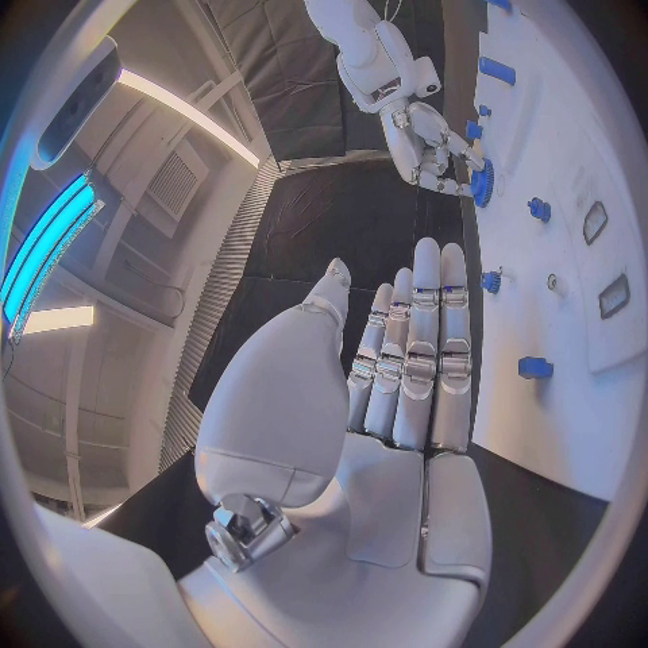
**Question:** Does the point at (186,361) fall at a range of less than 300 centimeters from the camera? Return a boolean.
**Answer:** true

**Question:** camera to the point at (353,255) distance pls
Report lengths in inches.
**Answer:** 33.0

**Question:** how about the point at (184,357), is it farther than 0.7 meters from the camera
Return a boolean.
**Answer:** true

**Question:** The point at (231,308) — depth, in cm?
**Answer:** 110.8

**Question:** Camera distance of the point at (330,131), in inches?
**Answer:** 37.9

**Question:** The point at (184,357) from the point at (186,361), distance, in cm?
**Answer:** 7.3

